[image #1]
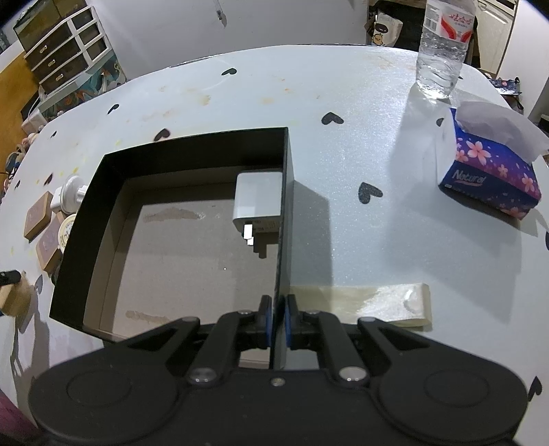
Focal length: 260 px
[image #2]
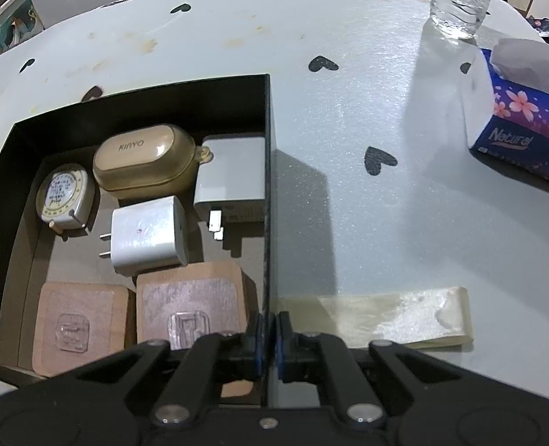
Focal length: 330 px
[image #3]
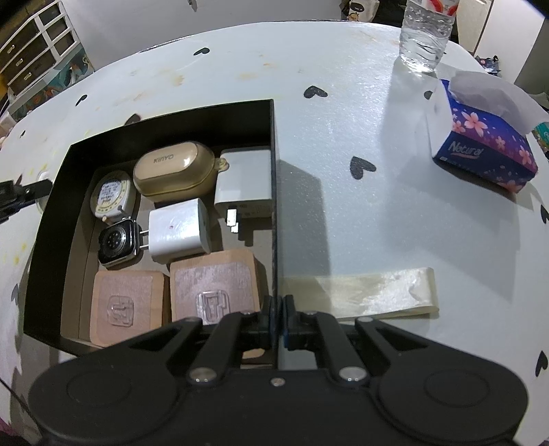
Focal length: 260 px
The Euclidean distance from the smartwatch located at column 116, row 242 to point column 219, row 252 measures 10 centimeters.
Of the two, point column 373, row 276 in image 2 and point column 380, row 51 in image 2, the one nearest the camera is point column 373, row 276 in image 2.
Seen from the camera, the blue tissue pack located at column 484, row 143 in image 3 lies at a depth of 16 centimeters.
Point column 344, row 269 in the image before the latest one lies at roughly 19 centimeters from the camera.
